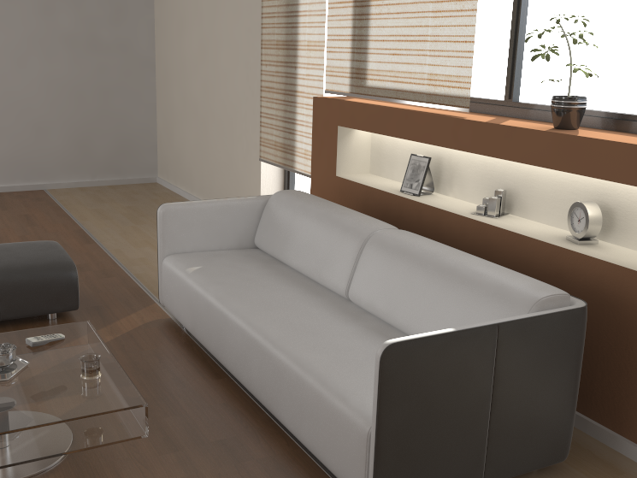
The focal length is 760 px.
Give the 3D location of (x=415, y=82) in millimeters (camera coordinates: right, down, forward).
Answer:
(521, -846, 4124)

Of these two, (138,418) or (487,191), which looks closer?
(138,418)

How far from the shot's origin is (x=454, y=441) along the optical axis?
254cm

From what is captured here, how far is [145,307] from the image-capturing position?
14.6 feet

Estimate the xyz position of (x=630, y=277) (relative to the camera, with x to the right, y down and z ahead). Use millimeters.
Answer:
(1188, 147, 2942)

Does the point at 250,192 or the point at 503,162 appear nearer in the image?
the point at 503,162

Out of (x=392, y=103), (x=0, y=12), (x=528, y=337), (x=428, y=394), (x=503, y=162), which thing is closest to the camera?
(x=428, y=394)

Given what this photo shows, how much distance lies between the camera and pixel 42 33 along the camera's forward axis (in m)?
7.46

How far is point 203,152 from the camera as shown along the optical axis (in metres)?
7.09

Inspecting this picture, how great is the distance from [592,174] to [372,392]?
1.27m

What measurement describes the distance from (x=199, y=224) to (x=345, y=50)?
144 centimetres

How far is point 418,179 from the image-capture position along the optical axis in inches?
166

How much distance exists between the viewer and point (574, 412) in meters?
2.81

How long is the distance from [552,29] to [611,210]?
3.05 ft

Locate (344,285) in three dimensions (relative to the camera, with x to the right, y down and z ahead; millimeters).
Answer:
(120, 218, 3585)

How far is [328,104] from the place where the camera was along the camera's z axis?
4.79m

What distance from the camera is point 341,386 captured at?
264 cm

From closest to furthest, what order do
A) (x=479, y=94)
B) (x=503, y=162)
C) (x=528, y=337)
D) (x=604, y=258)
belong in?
(x=528, y=337) → (x=604, y=258) → (x=503, y=162) → (x=479, y=94)

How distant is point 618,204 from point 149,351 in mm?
2320

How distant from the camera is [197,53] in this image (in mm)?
6964

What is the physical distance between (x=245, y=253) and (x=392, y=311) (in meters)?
1.31

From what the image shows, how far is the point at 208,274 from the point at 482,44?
6.15ft

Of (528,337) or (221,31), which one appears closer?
(528,337)
